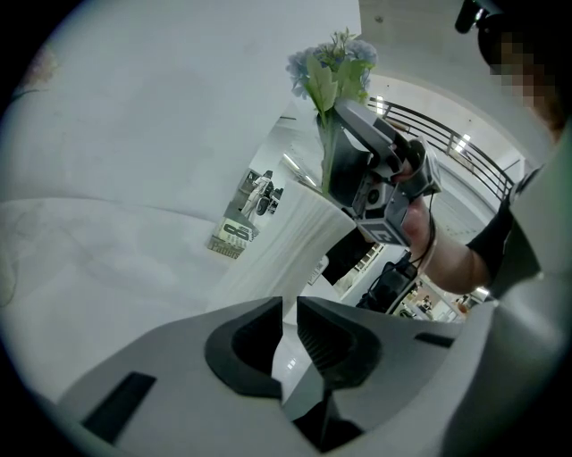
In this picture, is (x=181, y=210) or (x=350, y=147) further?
(x=181, y=210)

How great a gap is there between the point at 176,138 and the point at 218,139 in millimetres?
126

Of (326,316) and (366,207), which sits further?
(366,207)

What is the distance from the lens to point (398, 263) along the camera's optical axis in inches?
48.85

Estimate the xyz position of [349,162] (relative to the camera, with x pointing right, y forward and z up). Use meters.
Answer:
(0.089, 0.168, 0.095)

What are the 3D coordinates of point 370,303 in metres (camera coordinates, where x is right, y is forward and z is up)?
(0.814, 1.077, -0.720)

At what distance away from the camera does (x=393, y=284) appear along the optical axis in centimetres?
112.7

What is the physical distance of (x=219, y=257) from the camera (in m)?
0.327

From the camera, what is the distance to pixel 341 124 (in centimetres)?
12.7

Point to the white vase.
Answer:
(287, 255)

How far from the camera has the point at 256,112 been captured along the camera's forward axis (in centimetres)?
36.2

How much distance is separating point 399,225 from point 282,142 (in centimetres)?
437.2

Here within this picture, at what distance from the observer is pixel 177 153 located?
0.933 ft

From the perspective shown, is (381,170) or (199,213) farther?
(199,213)

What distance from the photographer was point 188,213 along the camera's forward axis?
0.407m

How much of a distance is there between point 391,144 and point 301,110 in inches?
117.64

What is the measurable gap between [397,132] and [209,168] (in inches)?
18.67

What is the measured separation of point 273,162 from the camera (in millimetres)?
3855
